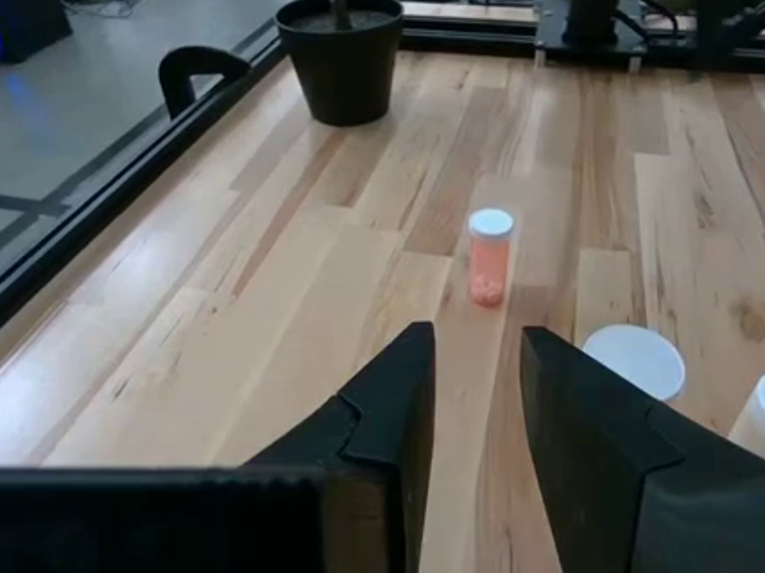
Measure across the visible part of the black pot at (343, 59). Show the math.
Actual size ~ 9.4 cm
Edge pixels: (292, 59), (395, 59)
Size in the image = 395 - 292 = 103 px
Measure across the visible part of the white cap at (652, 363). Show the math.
Actual size ~ 4.2 cm
Edge pixels: (600, 329), (683, 383)
Size in the image = sqrt((683 - 600)**2 + (383 - 329)**2) = 99 px
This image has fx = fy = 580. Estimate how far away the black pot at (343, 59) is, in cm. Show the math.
Depth = focal length * actual size / size in the image = 580 * 9.4 / 103 = 52.9 cm
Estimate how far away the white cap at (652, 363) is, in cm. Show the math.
Depth = focal length * actual size / size in the image = 580 * 4.2 / 99 = 24.6 cm
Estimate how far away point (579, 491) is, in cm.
7.4
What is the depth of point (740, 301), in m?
0.377
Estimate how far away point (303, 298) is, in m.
0.388
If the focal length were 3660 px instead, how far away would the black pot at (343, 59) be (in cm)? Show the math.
Depth = focal length * actual size / size in the image = 3660 * 9.4 / 103 = 334.0 cm
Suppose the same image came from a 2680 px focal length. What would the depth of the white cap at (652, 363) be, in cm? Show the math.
Depth = focal length * actual size / size in the image = 2680 * 4.2 / 99 = 113.7 cm
